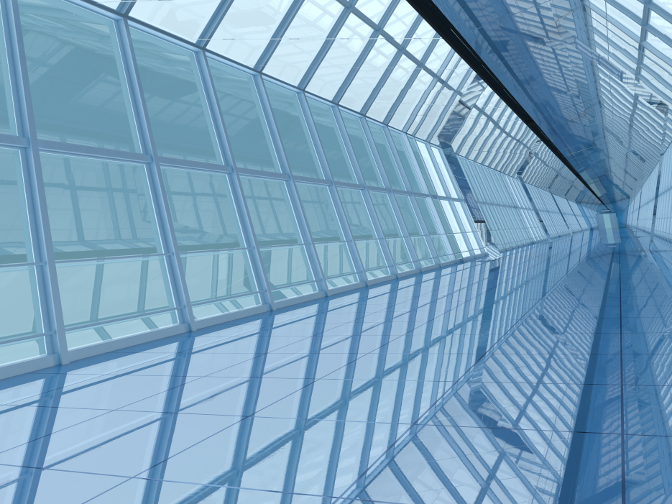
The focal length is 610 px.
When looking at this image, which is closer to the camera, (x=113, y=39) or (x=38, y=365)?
(x=38, y=365)

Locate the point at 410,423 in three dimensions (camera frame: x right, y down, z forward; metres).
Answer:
(0.39, 0.85, 3.65)

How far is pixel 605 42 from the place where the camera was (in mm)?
10012

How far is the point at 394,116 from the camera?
674 inches

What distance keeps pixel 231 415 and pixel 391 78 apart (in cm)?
863

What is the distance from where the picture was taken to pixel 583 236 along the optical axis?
156ft

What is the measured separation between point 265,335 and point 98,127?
45.4 m

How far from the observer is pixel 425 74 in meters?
10.7

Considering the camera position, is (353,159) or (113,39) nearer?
(353,159)

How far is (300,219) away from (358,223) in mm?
22174

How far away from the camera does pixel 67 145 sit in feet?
23.6

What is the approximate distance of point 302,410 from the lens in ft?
13.4

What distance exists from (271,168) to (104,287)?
16.9 metres

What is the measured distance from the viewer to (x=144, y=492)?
2.98 m

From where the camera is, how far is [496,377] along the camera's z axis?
14.8 ft

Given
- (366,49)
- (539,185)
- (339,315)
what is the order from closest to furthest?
1. (339,315)
2. (366,49)
3. (539,185)

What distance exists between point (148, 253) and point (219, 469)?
43538mm

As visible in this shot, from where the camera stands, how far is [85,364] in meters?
6.33

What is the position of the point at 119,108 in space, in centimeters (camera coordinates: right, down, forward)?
(-1705, -1089, 4702)

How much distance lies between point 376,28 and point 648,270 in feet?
25.3

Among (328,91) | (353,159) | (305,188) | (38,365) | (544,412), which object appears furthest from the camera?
(305,188)

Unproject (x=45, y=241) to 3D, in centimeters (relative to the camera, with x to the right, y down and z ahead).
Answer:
(-298, -11, 656)

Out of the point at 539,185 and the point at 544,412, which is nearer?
the point at 544,412
